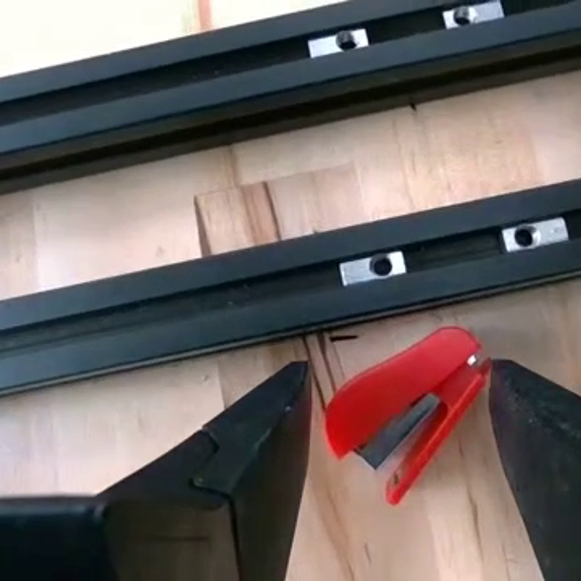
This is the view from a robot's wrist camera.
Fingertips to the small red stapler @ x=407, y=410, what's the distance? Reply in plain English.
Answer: The small red stapler @ x=407, y=410 is located 9 millimetres from the end effector's fingertips.
